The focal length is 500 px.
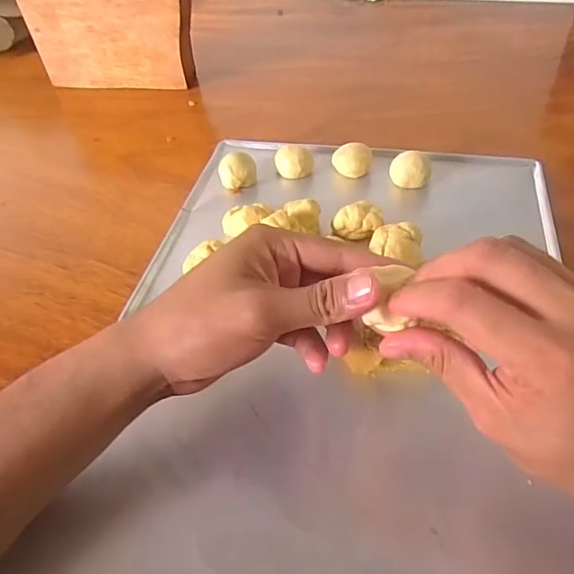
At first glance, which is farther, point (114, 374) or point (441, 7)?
point (441, 7)

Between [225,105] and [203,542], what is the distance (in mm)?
492

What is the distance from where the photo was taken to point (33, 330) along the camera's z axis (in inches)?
14.83

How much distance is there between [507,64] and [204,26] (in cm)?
49.4

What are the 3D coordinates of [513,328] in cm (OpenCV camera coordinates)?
(8.9, 1.6, 19.3)

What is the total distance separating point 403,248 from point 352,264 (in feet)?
0.41

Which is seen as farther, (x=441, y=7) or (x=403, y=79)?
(x=441, y=7)

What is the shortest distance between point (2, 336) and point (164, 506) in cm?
19.1

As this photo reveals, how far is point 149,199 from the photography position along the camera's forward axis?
0.49 metres

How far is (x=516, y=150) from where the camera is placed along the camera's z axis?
502 mm

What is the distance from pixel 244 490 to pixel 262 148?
1.167 feet

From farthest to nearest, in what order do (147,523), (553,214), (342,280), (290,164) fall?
1. (290,164)
2. (553,214)
3. (147,523)
4. (342,280)

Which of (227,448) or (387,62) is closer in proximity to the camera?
(227,448)

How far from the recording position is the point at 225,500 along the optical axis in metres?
0.29

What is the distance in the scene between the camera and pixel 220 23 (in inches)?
33.27

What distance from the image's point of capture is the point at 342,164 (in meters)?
0.48

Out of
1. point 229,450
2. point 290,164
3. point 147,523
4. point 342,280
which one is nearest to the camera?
point 342,280

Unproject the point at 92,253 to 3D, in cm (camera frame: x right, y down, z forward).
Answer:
(-17.2, -3.0, 44.3)

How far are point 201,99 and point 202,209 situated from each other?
23.3cm

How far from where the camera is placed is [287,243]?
0.27 metres

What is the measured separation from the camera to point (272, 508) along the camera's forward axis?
28.3 centimetres

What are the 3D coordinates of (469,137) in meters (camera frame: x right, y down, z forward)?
(0.196, -0.161, 0.525)

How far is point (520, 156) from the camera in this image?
49.5 cm
